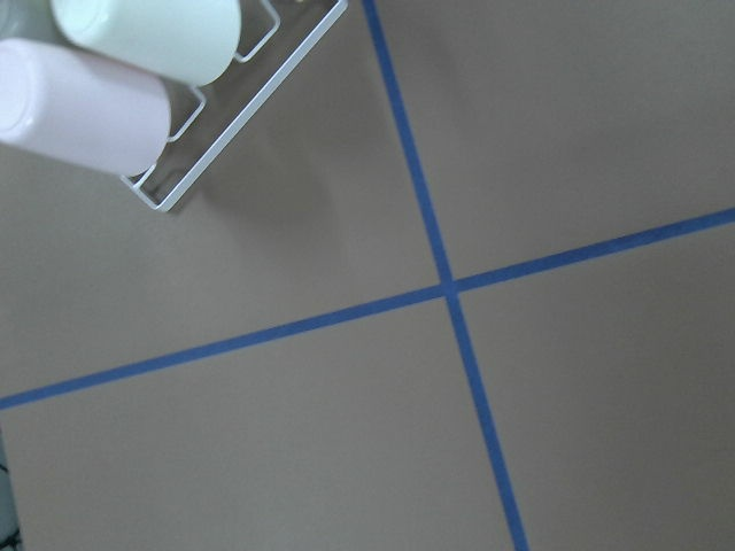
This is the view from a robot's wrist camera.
(1) How far does point [503, 93] lie from the point of view of this shot?
(A) 0.703 meters
(B) 0.396 meters
Solution: (B) 0.396 meters
(2) Guess how far point [505, 426] is from the lens.
(A) 0.383 meters
(B) 0.199 meters
(C) 0.103 meters
(D) 0.053 meters
Solution: (A) 0.383 meters
(3) At what distance from the camera does point [193, 443] appear?
(A) 0.203 meters
(B) 0.423 meters
(C) 0.047 meters
(D) 0.097 meters
Solution: (B) 0.423 meters
(4) i need the depth for point [496, 437]
(A) 0.793 meters
(B) 1.634 meters
(C) 0.384 meters
Solution: (C) 0.384 meters
(5) How far is point [193, 443] from point [365, 372]?
(A) 0.316 meters
(B) 0.150 meters
Solution: (B) 0.150 meters
(6) Does point [426, 92] fall at a range of less than 0.2 meters from the camera?
(A) Yes
(B) No
Solution: (B) No
(7) is the camera less than 0.19 meters away from point [365, 372]
(A) No
(B) Yes
Solution: (A) No
